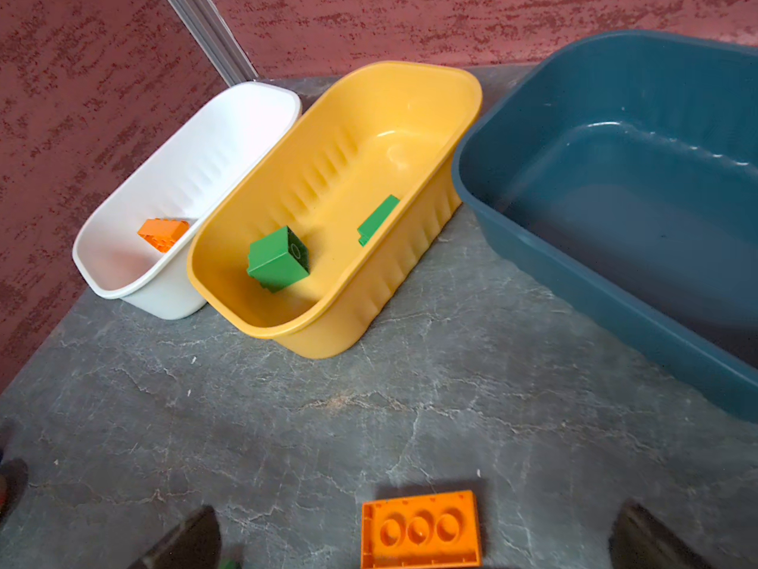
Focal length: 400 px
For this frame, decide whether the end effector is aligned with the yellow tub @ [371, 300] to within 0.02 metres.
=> No.
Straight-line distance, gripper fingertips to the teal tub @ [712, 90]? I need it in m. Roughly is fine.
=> Approx. 0.30 metres.
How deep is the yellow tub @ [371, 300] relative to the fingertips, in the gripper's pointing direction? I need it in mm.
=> Approx. 190 millimetres.
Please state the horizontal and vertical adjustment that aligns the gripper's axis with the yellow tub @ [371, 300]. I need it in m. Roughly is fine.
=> Left: 0.02 metres; down: 0.04 metres.
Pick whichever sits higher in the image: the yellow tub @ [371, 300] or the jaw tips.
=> The yellow tub @ [371, 300].
